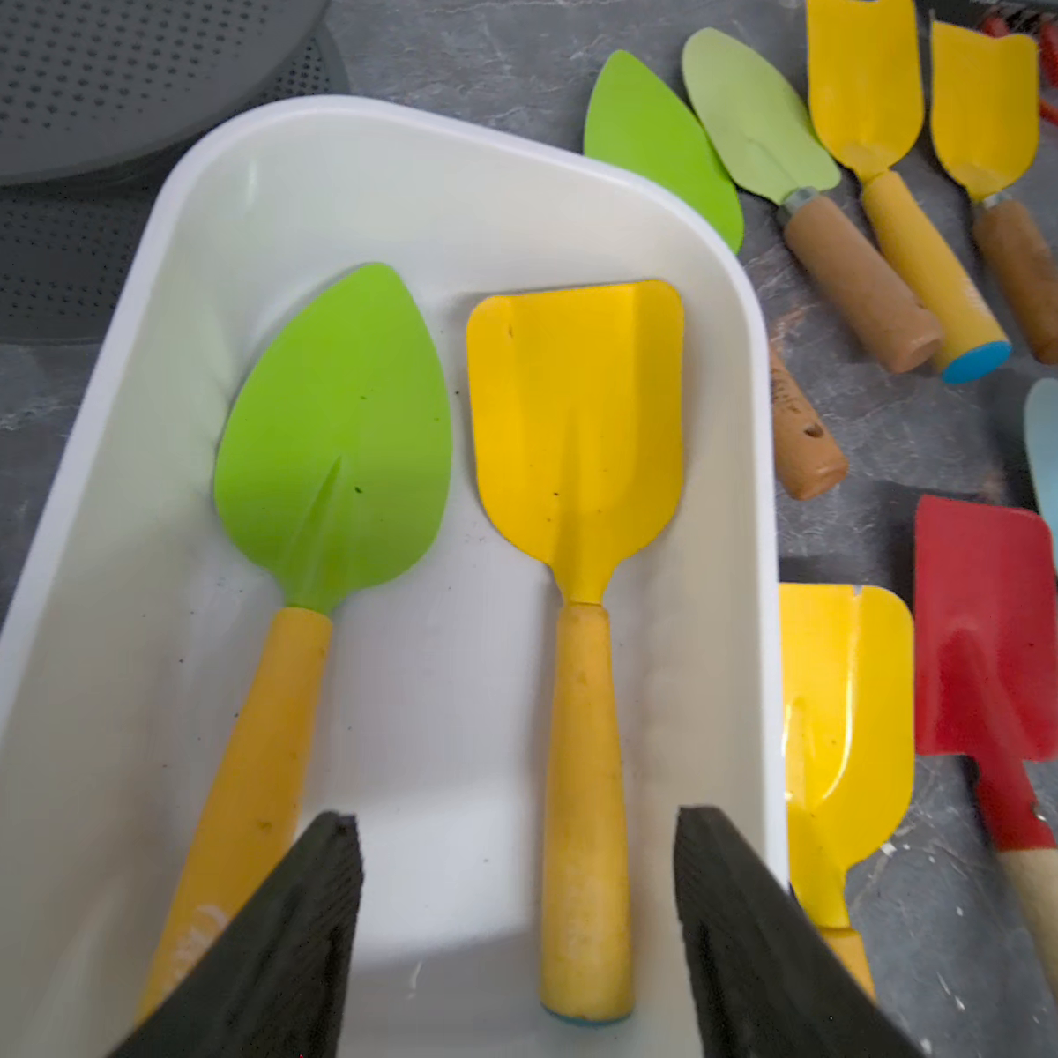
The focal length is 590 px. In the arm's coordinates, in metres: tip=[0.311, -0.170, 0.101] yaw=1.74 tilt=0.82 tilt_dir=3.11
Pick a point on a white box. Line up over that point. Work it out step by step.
White box: pixel (385, 157)
Spot straight below the gripper: (446, 792)
Gap right in the image ≈ -0.030 m
Gap up in the image ≈ 0.158 m
Image right, in the arm's axes = (cos(yaw), sin(yaw)) = (cos(1.74), sin(1.74)) = (-0.168, 0.986)
Image up, in the arm's axes = (-sin(yaw), cos(yaw)) = (-0.986, -0.168)
Move = gap right * image right + gap up * image up = -0.030 * (-0.168, 0.986) + 0.158 * (-0.986, -0.168) = (-0.151, -0.056) m
New position = tip + move = (0.311, -0.170) + (-0.151, -0.056) = (0.160, -0.226) m
Distance to move = sqrt((-0.151)^2 + (-0.056)^2) = 0.161 m
Lined up already (within 0.02 m)? 0.161 >= 0.02, so no
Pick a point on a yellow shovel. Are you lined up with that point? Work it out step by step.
Yellow shovel: pixel (573, 429)
Spot straight below the gripper: (446, 792)
Gap right in the image ≈ 0.038 m
Gap up in the image ≈ 0.107 m
Image right, in the arm's axes = (cos(yaw), sin(yaw)) = (cos(1.74), sin(1.74)) = (-0.168, 0.986)
Image up, in the arm's axes = (-sin(yaw), cos(yaw)) = (-0.986, -0.168)
Move = gap right * image right + gap up * image up = 0.038 * (-0.168, 0.986) + 0.107 * (-0.986, -0.168) = (-0.112, 0.019) m
New position = tip + move = (0.311, -0.170) + (-0.112, 0.019) = (0.199, -0.151) m
Distance to move = sqrt((-0.112)^2 + 0.019^2) = 0.114 m
Lined up (within 0.02 m)? 0.114 >= 0.02, so no
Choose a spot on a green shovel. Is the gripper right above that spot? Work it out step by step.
Green shovel: pixel (339, 439)
Spot straight below the gripper: (446, 792)
Gap right in the image ≈ -0.039 m
Gap up in the image ≈ 0.097 m
Image right, in the arm's axes = (cos(yaw), sin(yaw)) = (cos(1.74), sin(1.74)) = (-0.168, 0.986)
Image up, in the arm's axes = (-sin(yaw), cos(yaw)) = (-0.986, -0.168)
Move = gap right * image right + gap up * image up = -0.039 * (-0.168, 0.986) + 0.097 * (-0.986, -0.168) = (-0.089, -0.055) m
New position = tip + move = (0.311, -0.170) + (-0.089, -0.055) = (0.222, -0.225) m
Distance to move = sqrt((-0.089)^2 + (-0.055)^2) = 0.105 m
Lined up (within 0.02 m)? 0.105 >= 0.02, so no
